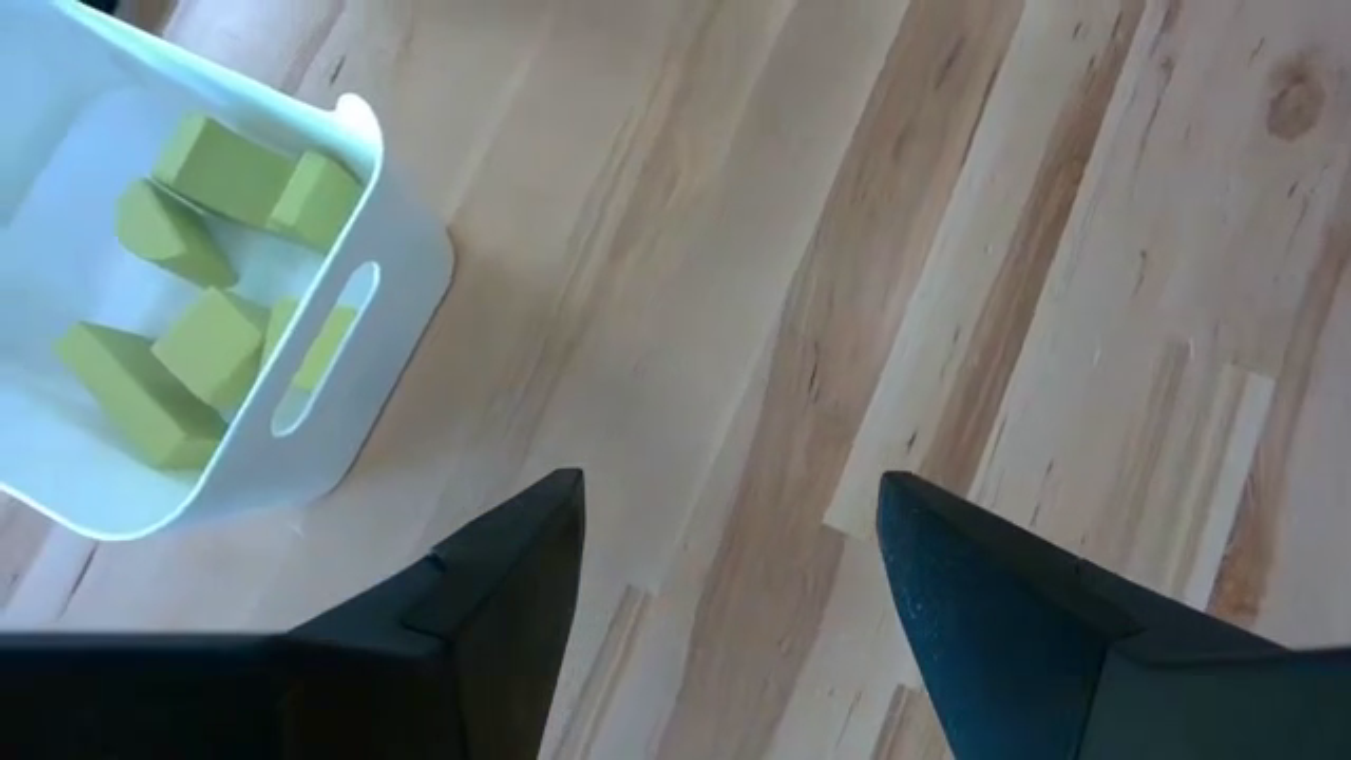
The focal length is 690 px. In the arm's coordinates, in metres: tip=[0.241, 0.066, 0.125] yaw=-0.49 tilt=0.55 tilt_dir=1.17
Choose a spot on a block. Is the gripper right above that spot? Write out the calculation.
Block: at (172, 425)
Spot straight below the gripper: (732, 516)
Error right in the picture ≈ -0.187 m
Error up in the picture ≈ 0.030 m
Picture right, in the arm's axes = (cos(yaw), sin(yaw)) = (cos(-0.49), sin(-0.49)) = (0.882, -0.471)
Picture up, in the arm's axes = (-sin(yaw), cos(yaw)) = (0.471, 0.882)
Move = error right × picture right + error up × picture up = -0.187 × (0.882, -0.471) + 0.030 × (0.471, 0.882) = (-0.151, 0.115) m
Target = tip + move = (0.241, 0.066) + (-0.151, 0.115) = (0.090, 0.181) m
Distance to move = √((-0.151)² + 0.115²) = 0.190 m
Lined up (within 0.02 m)? 0.190 ≥ 0.02, so no
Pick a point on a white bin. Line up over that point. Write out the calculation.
White bin: at (100, 85)
Spot straight below the gripper: (732, 516)
Error right in the picture ≈ -0.259 m
Error up in the picture ≈ 0.177 m
Picture right, in the arm's axes = (cos(yaw), sin(yaw)) = (cos(-0.49), sin(-0.49)) = (0.882, -0.471)
Picture up, in the arm's axes = (-sin(yaw), cos(yaw)) = (0.471, 0.882)
Move = error right × picture right + error up × picture up = -0.259 × (0.882, -0.471) + 0.177 × (0.471, 0.882) = (-0.145, 0.278) m
Target = tip + move = (0.241, 0.066) + (-0.145, 0.278) = (0.096, 0.344) m
Distance to move = √((-0.145)² + 0.278²) = 0.314 m
Lined up already (within 0.02 m)? 0.314 ≥ 0.02, so no
